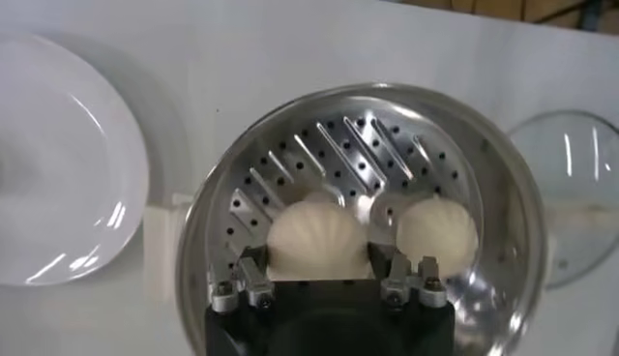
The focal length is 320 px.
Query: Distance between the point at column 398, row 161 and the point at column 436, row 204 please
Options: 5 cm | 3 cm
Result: 5 cm
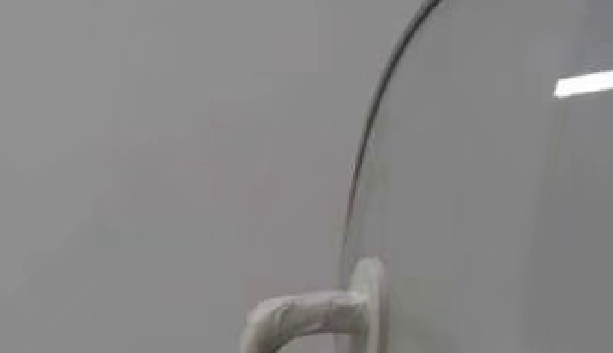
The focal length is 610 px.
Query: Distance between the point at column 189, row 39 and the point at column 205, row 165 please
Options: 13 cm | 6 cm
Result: 13 cm
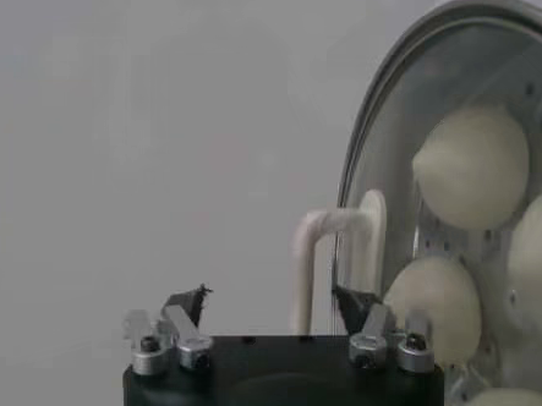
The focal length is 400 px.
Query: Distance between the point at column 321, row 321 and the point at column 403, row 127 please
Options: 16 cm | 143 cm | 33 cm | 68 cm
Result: 33 cm
